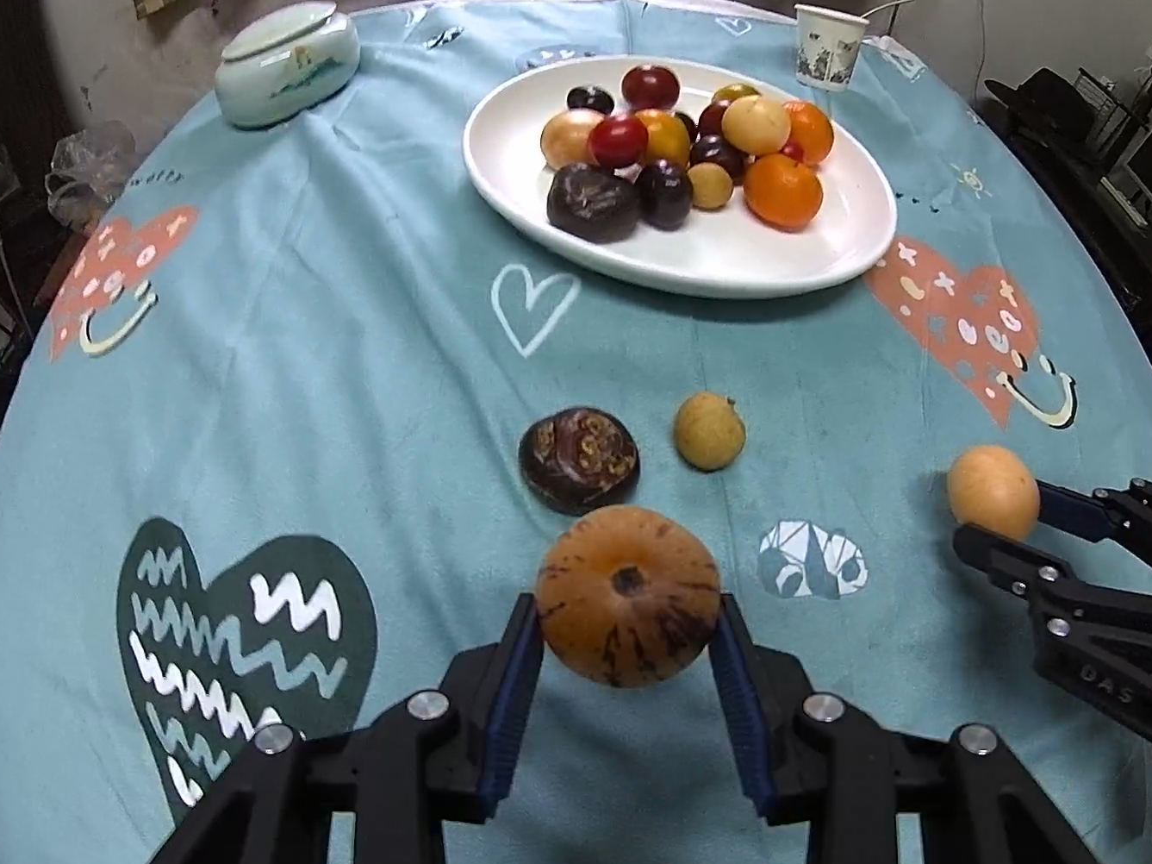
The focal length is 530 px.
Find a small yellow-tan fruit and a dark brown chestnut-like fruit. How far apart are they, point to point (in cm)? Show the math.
Small yellow-tan fruit: pixel (708, 429), depth ≈ 19.3 cm
Dark brown chestnut-like fruit: pixel (579, 461), depth ≈ 18.5 cm
Offset in the image plane ≈ 4.8 cm
Depth offset = 19.3 − 18.5 = 0.8 cm
Distance = √(offset in the image plane² + depth offset²) = √(4.8² + 0.8²) = 4.9 cm
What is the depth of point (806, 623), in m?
0.187
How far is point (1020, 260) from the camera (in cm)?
30.1
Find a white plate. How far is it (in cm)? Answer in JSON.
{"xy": [797, 261], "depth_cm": 25.7}
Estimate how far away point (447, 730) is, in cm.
7.4
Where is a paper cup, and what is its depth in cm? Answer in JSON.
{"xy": [829, 46], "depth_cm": 33.8}
